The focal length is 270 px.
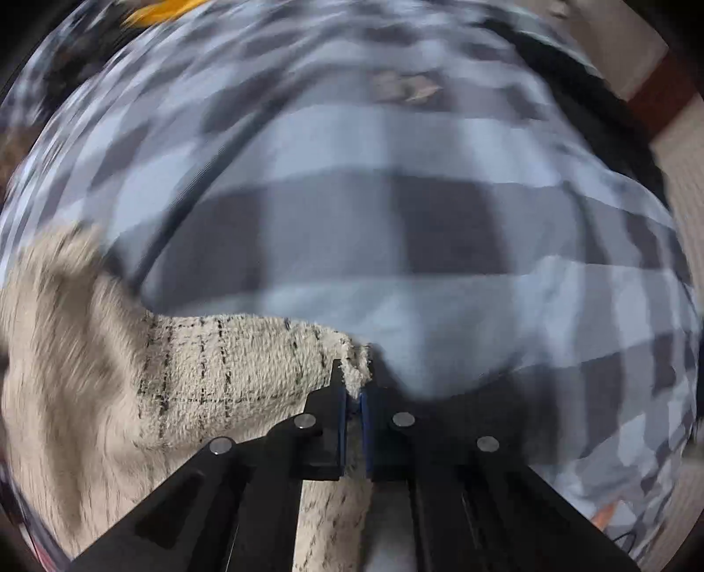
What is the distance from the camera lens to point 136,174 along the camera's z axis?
0.566ft

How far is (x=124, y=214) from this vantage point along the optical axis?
0.163 meters

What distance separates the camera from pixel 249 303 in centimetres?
14.8

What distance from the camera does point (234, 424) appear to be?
10.8 centimetres

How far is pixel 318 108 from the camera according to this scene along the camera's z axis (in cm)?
18.3

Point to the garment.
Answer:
(211, 374)

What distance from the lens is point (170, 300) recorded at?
0.147m

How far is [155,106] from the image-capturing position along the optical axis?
0.198 meters

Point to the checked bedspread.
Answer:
(418, 219)
